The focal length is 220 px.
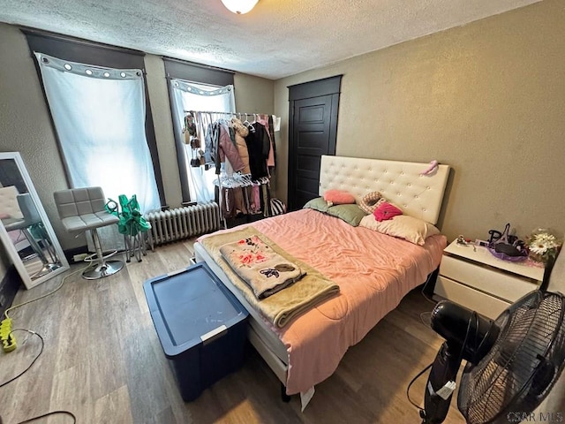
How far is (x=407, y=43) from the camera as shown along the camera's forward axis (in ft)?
7.20

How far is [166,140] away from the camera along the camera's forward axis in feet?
9.84

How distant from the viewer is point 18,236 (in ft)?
7.08

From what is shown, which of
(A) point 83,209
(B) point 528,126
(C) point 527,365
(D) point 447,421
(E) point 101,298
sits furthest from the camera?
(A) point 83,209

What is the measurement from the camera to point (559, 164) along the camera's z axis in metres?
1.60

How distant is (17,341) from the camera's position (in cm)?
164

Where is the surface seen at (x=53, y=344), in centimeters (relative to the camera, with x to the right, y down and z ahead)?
(-168, 97, 163)

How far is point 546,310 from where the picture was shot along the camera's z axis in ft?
1.67

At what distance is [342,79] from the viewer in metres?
2.81

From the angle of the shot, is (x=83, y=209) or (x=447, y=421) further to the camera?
(x=83, y=209)

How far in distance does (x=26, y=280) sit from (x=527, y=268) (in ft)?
14.1

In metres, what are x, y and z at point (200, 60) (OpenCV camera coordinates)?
(-1.05, -1.95, 2.86)

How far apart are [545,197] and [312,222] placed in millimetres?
1878

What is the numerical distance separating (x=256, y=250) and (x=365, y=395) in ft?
3.73

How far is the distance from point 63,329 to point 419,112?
3.70 m

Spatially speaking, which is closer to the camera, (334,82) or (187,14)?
(187,14)

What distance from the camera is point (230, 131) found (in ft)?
10.0

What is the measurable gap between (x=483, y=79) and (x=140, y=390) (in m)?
3.35

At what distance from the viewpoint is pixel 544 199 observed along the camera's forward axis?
1.69m

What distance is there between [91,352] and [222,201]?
2.08 meters

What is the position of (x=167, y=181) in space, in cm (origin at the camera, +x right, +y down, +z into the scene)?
(-162, -43, 312)

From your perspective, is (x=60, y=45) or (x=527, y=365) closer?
(x=527, y=365)

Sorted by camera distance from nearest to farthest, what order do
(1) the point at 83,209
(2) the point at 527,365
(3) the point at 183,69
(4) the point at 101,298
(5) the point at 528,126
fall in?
(2) the point at 527,365 → (5) the point at 528,126 → (4) the point at 101,298 → (1) the point at 83,209 → (3) the point at 183,69
